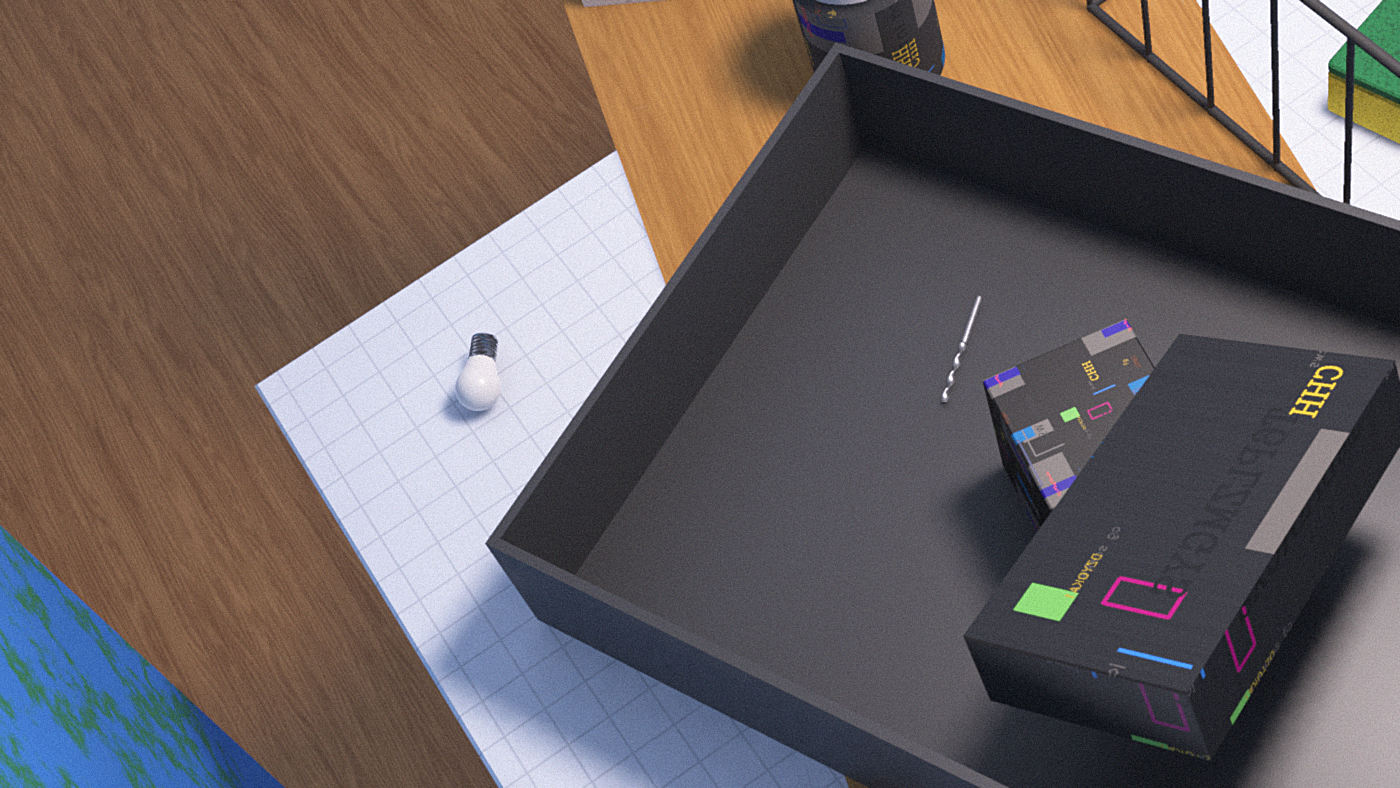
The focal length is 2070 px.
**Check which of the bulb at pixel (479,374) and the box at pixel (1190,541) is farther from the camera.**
The bulb.

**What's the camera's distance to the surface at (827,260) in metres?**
1.016 metres.

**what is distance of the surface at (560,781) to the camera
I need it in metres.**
0.907 metres.

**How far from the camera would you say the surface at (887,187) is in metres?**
1.031 metres.

